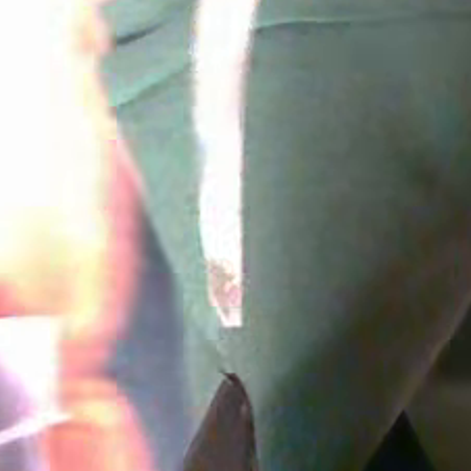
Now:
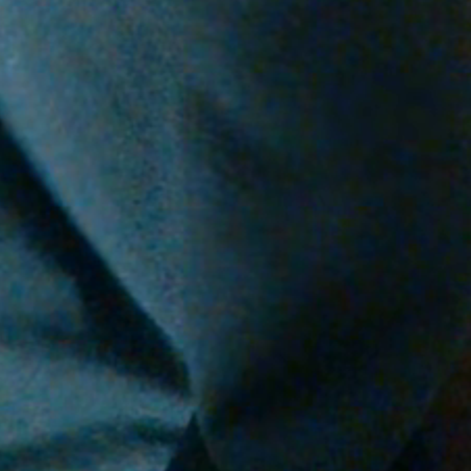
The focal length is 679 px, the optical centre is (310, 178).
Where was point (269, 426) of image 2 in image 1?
on the gripper
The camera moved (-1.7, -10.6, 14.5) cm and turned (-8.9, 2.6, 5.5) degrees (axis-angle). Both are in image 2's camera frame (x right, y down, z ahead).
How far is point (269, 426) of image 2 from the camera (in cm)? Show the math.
Match in image 1: it moves with the camera, so can't triangulate
Estimated depth ~ 7.4 cm
